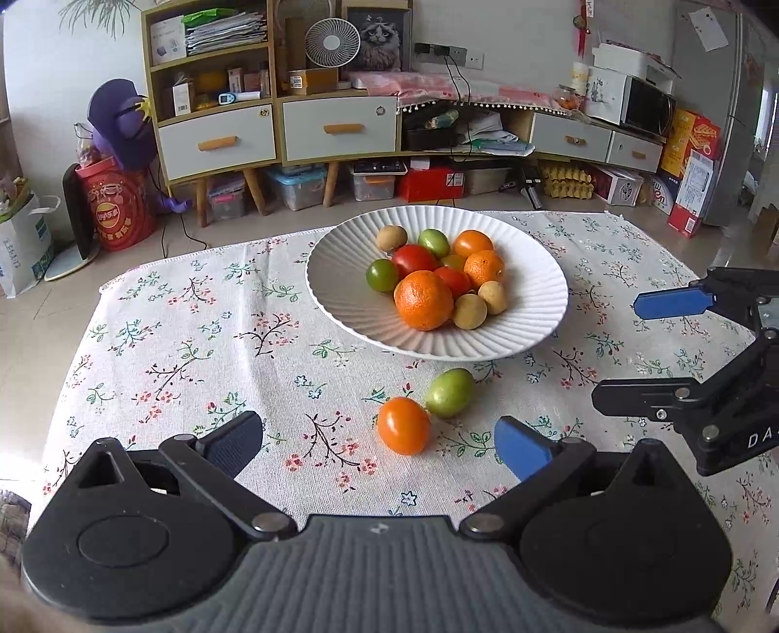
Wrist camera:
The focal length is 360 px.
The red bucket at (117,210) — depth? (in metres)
0.930
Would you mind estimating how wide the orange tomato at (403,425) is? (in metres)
0.031
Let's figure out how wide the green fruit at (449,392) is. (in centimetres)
2.7
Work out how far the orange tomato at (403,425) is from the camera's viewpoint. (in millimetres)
194
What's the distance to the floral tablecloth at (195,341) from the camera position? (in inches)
10.6
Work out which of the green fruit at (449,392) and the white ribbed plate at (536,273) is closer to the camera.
green fruit
